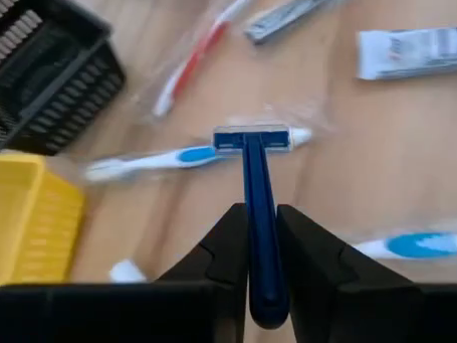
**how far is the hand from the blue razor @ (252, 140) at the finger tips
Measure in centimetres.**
Around 4.6 centimetres to the blue razor @ (252, 140).

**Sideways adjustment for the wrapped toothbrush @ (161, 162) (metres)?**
Just about 0.060 metres left.

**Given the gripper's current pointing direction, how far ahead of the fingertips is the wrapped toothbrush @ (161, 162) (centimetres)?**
About 11.3 centimetres, forward only.

